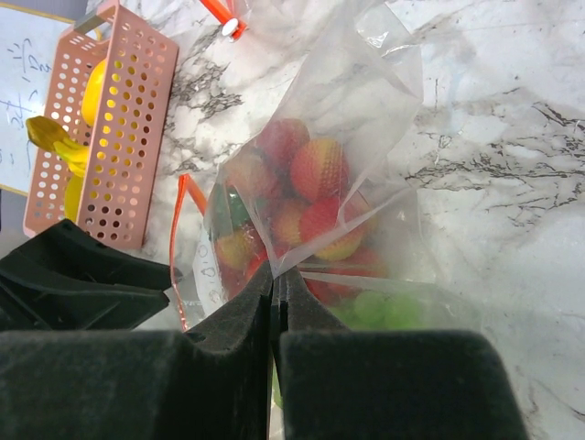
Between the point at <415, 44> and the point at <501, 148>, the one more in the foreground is the point at <501, 148>.
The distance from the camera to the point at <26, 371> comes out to 1.3 in.
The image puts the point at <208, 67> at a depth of 16.2 in.
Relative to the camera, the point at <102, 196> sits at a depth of 15.9 in.
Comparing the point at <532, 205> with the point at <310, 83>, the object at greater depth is the point at <310, 83>.
